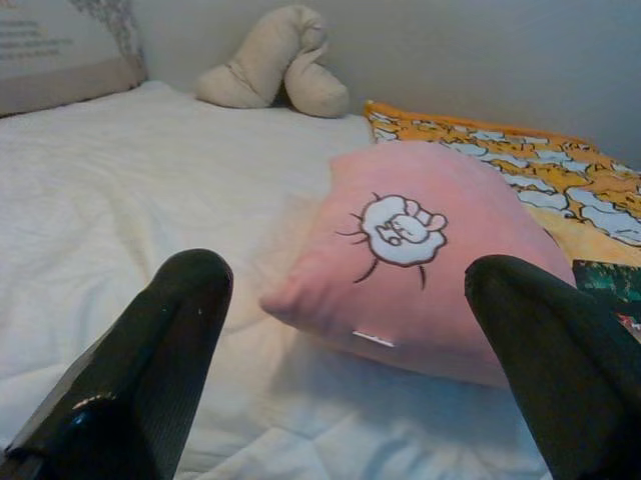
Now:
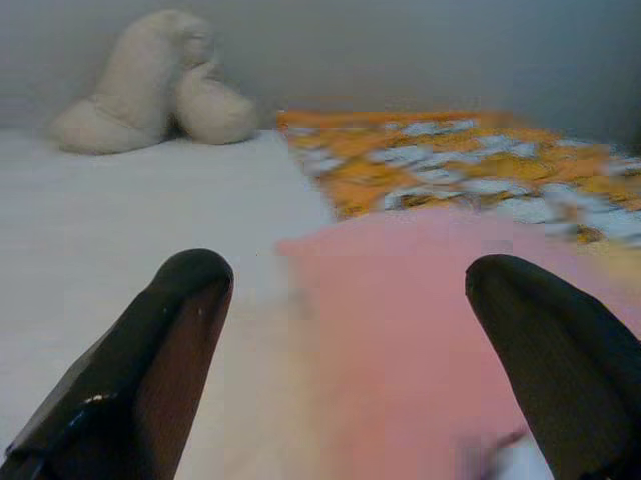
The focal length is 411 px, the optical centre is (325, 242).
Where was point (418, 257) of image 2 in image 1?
[398, 154]
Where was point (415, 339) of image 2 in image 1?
[373, 176]
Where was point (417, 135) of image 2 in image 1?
[483, 139]
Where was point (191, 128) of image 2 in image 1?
[294, 99]
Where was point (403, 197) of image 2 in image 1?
hidden
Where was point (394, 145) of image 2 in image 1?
[457, 141]
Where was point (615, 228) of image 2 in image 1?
[613, 224]
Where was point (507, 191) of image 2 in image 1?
[535, 185]
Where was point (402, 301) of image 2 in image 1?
[377, 167]
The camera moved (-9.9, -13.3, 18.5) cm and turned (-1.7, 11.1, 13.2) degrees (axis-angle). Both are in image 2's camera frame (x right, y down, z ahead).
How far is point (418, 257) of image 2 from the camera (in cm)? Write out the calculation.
Same point in image 1: (398, 154)
Lens distortion: small
With the camera's turn undone = (398, 154) rotated by (1.7, -11.1, -13.2) degrees = (295, 137)
Disparity in x = 295 - 418 = -123 px
Pixels from centre = 295 - 325 = -30 px
Depth = (focal length * move right - pixels from centre * move ahead) / disparity = (411 * (-9.9) - (-30) * 18.5) / (-123) = (-4068.9 - (-555)) / (-123) = -3513.9 / (-123) = 28.6 cm
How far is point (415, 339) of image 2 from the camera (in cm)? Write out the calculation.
Same point in image 1: (373, 176)
Lens distortion: small
With the camera's turn undone = (373, 176) rotated by (1.7, -11.1, -13.2) degrees = (276, 163)
Disparity in y = 163 - 339 = -176 px
Pixels from centre = 163 - 242 = -79 px
Depth = (focal length * move down - pixels from centre * move ahead) / disparity = (411 * (-13.3) - (-79) * 18.5) / (-176) = (-5466.3 - (-1461.5)) / (-176) = -4004.8 / (-176) = 22.8 cm
